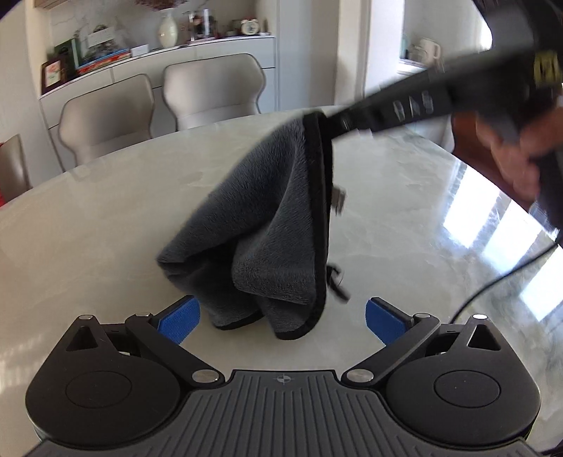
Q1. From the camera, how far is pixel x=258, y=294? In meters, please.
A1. around 0.185 meters

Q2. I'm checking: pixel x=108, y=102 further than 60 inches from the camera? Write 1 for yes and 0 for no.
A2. 0

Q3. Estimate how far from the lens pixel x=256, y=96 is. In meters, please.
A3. around 1.048 meters

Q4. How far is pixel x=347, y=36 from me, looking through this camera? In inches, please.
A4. around 42.1 inches

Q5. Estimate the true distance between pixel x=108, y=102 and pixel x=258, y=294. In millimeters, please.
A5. around 1091 millimeters

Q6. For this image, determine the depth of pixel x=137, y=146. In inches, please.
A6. around 20.4 inches

